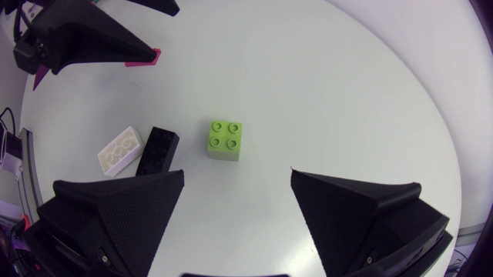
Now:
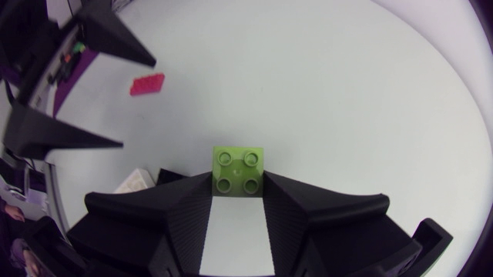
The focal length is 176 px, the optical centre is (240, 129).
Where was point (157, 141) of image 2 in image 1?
[148, 106]
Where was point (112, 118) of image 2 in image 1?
[102, 84]
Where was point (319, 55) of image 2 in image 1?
[296, 56]
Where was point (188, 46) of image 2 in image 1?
[185, 31]
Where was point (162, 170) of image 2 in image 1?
[154, 128]
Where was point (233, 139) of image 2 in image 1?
[219, 109]
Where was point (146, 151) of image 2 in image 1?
[136, 114]
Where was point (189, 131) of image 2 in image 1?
[180, 99]
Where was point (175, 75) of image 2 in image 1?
[171, 53]
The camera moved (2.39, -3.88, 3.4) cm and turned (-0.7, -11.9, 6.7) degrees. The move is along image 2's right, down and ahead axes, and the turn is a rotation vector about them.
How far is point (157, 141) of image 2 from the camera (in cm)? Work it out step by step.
Same point in image 1: (148, 106)
Lens distortion: too large to triangulate
Estimated depth ≈ 21.2 cm
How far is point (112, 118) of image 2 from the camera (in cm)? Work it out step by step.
Same point in image 1: (102, 84)
Lens distortion: too large to triangulate
Estimated depth ≈ 25.0 cm
